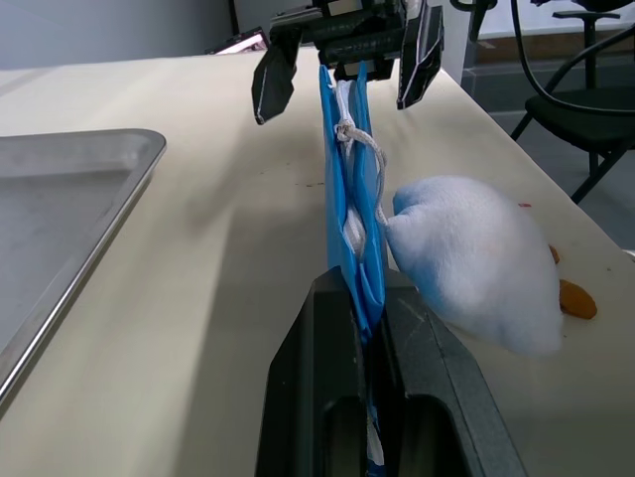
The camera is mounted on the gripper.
What is the true 3D distance from pixel (422,267) to pixel (75,408)? Reply in plain English. -> Straight-line distance, pixel (422,267) to pixel (75,408): 14.0 centimetres.
What is the true 3D distance from pixel (437,155) to pixel (440,129)? Reply in plain English. -> Straight-line distance, pixel (437,155) to pixel (440,129): 4.8 centimetres.
What is the true 3D distance from pixel (51,175) to pixel (415,28)? Reply in plain English. -> Straight-line distance, pixel (51,175) to pixel (415,28): 29.7 centimetres.
Tell me the distance from the camera to pixel (437,155). Reply in plain English. -> The picture puts pixel (437,155) at a depth of 28.7 centimetres.
I'm trying to figure out if pixel (415,28) or pixel (75,408) is closer to the camera. Which? Reply in plain English. -> The nearer to the camera, of pixel (415,28) and pixel (75,408), is pixel (75,408).
Tell me the distance from the viewpoint to pixel (51,175). Reply in plain English. -> Pixel (51,175) sits 31.5 centimetres from the camera.
Which object, pixel (422,267) or pixel (419,305), has more distance to the camera? Reply in plain English. -> Ranking pixel (422,267) and pixel (419,305) by depth, the farther comes out as pixel (422,267).
